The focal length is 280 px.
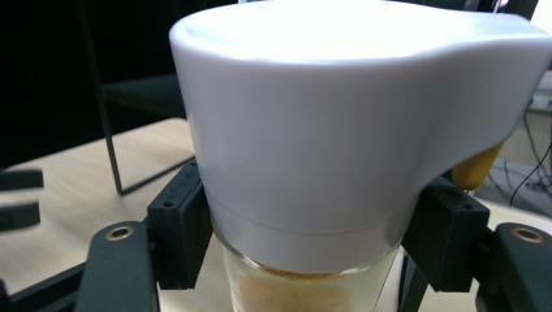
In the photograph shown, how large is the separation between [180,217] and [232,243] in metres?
0.015

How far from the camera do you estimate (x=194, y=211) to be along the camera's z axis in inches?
3.04

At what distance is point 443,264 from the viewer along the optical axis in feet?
0.241

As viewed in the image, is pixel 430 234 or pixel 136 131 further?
pixel 136 131

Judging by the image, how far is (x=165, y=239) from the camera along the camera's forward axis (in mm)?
72

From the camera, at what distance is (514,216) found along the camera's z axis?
1.479 ft

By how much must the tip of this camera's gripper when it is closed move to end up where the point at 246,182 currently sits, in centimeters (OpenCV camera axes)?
(-1.5, -0.1, -5.3)

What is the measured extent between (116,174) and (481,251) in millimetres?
472

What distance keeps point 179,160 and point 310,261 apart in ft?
1.730

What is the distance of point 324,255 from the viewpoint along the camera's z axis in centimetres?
6.6

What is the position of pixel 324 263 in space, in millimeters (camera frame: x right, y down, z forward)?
(12, 26, 68)

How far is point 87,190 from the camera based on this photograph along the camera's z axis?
442mm

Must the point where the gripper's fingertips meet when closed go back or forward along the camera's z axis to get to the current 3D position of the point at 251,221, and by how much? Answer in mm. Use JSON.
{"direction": "back", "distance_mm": 47}

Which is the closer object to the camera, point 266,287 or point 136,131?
point 266,287

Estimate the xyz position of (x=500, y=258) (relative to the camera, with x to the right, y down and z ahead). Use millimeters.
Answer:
(50, 23, 62)

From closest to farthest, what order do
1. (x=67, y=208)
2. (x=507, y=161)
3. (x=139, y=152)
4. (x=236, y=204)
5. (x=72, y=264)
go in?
(x=236, y=204)
(x=72, y=264)
(x=67, y=208)
(x=139, y=152)
(x=507, y=161)

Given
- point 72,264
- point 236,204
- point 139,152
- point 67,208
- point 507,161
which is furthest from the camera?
point 507,161

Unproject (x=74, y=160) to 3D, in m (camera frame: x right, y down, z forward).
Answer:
(-0.377, 0.009, 0.527)

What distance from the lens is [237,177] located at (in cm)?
6.0

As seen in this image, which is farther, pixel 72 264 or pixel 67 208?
pixel 67 208

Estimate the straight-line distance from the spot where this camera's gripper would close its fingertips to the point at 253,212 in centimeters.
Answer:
5.1

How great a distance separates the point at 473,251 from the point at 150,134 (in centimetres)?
68.9

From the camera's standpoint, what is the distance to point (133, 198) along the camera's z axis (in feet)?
1.421

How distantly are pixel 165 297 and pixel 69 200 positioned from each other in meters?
0.248

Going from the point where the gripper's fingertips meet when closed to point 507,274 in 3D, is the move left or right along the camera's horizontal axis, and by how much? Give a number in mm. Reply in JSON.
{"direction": "right", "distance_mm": 39}

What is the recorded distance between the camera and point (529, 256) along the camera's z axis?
0.058m
